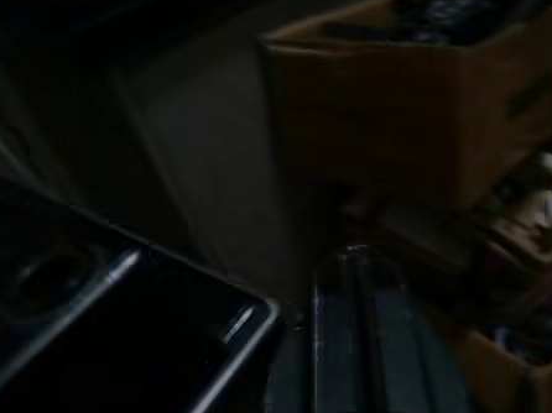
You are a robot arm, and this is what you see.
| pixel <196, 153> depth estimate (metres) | 0.724 |
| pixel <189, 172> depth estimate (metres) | 0.727 |
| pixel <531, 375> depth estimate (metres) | 0.644 |
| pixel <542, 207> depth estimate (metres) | 0.699 |
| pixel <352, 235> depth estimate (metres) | 0.897 |
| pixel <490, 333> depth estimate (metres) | 0.741 |
